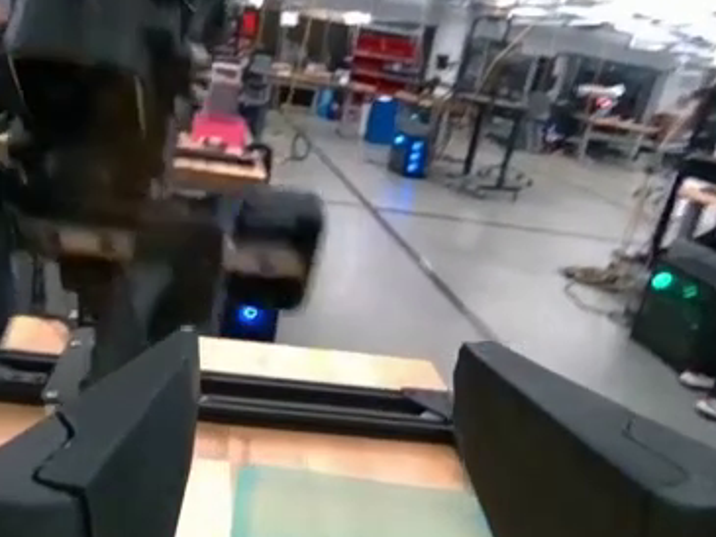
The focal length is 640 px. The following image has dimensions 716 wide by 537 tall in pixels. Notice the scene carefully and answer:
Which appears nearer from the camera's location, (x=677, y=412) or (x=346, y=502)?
(x=346, y=502)

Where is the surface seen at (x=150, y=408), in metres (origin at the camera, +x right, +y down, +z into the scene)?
(-0.025, 0.017, 0.074)

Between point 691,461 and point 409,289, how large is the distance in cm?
360.6

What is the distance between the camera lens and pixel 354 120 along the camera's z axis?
6.075 m

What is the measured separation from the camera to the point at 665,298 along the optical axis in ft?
11.311

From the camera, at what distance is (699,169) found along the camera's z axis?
3822mm

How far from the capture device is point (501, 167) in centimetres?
617.5

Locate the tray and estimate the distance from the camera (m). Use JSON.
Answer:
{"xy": [332, 530], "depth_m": 0.537}

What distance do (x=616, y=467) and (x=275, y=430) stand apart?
24.38 inches

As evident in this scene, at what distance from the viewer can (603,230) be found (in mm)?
5579

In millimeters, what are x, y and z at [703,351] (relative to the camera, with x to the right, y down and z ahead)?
(1523, 370, 3084)

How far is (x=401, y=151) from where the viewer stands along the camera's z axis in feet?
20.325

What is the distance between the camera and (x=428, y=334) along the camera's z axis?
3.146m

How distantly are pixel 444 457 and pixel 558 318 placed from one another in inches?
124.95

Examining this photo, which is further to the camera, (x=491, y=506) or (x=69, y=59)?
(x=69, y=59)

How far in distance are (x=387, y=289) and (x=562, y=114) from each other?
3.125 metres

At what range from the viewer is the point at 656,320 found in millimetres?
3497
